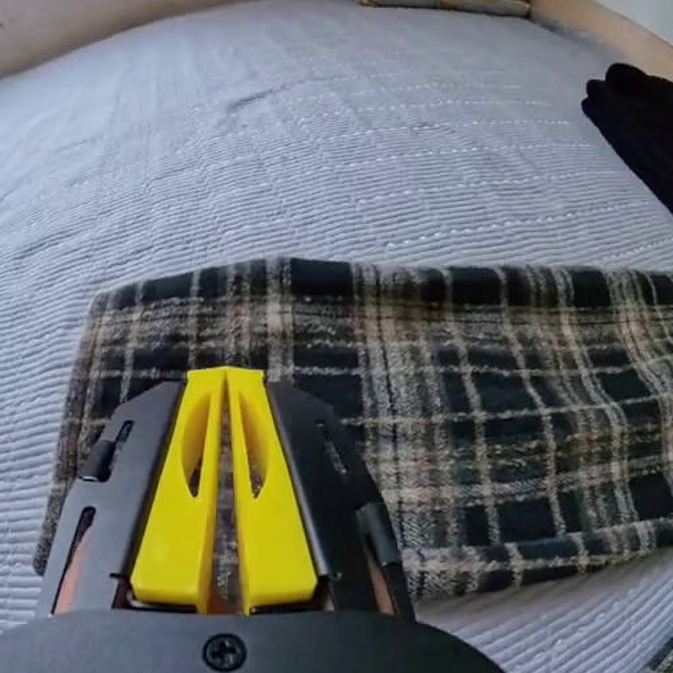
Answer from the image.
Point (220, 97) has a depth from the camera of 0.548 m.
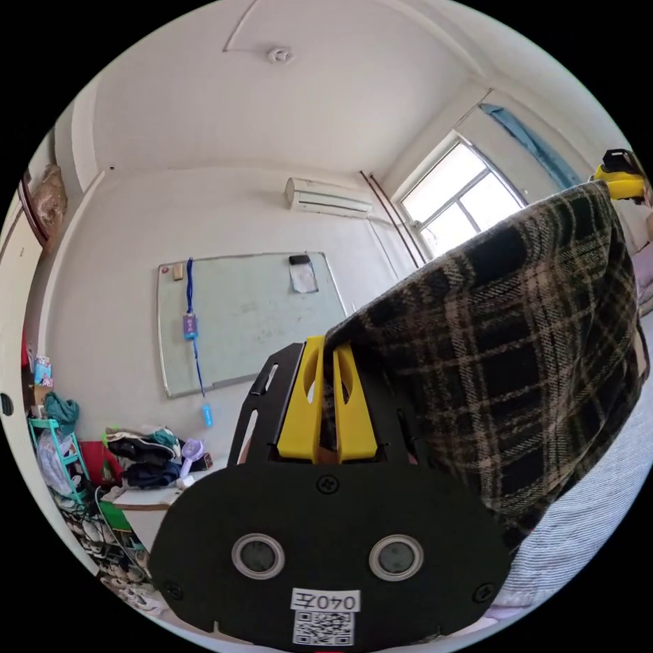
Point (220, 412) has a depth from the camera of 1.103 m.
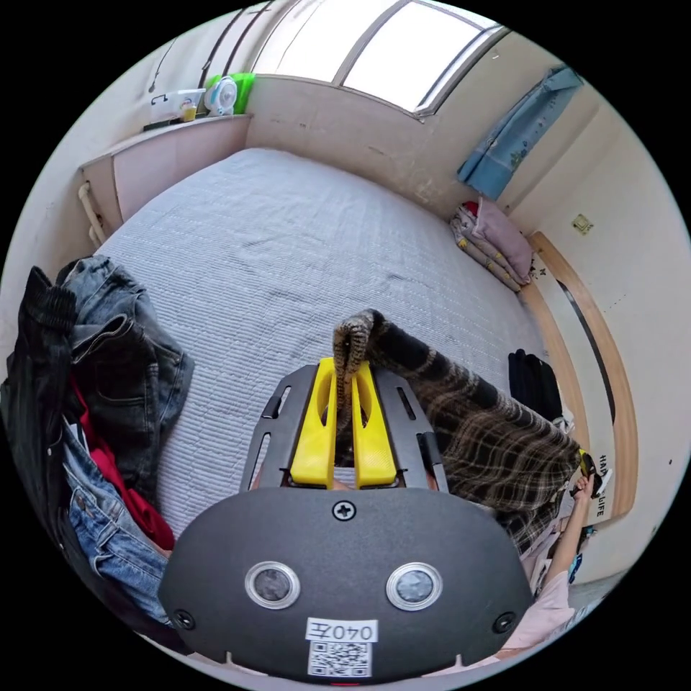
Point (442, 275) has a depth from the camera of 0.821 m.
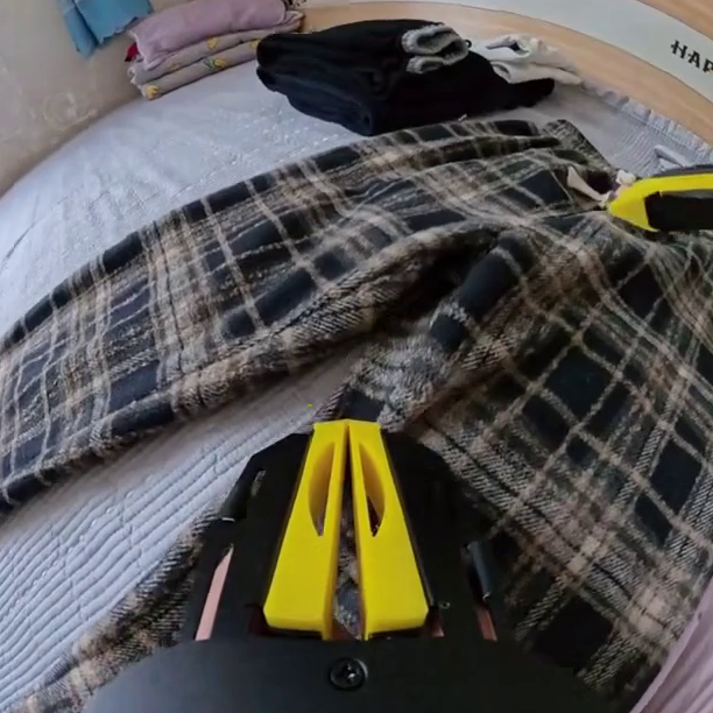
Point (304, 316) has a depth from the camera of 0.196 m.
